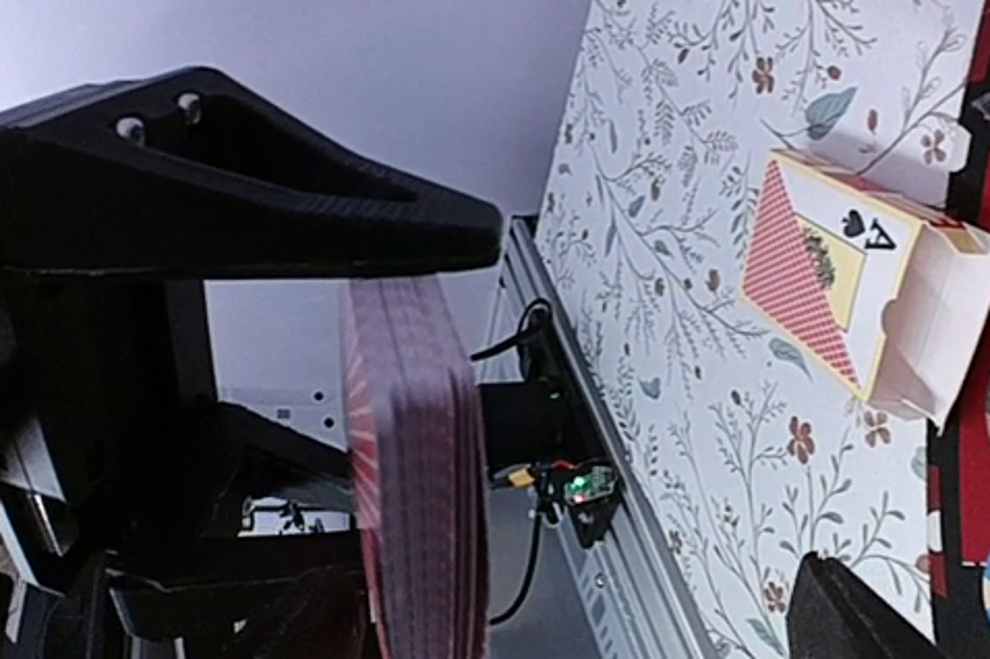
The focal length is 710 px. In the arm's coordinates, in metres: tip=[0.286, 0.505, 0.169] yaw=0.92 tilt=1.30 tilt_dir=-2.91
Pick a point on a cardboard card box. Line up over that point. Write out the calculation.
Cardboard card box: pixel (877, 282)
Spot straight below the gripper: (570, 604)
Gap right in the image ~ -0.065 m, after correcting for the viewing angle (in raw pixels, the point is right of the landing spot)
Gap up in the image ~ 0.062 m
Image right, in the arm's axes = (cos(yaw), sin(yaw)) = (cos(0.92), sin(0.92)) = (0.606, 0.796)
Image up, in the arm's axes = (-sin(yaw), cos(yaw)) = (-0.796, 0.606)
Move = gap right * image right + gap up * image up = -0.065 * (0.606, 0.796) + 0.062 * (-0.796, 0.606) = (-0.089, -0.014) m
Goal = tip + move = (0.286, 0.505) + (-0.089, -0.014) = (0.197, 0.491) m
Length of the move = sqrt((-0.089)**2 + (-0.014)**2) = 0.090 m
Lined up before the move (within 0.02 m)? 0.090 >= 0.02, so no
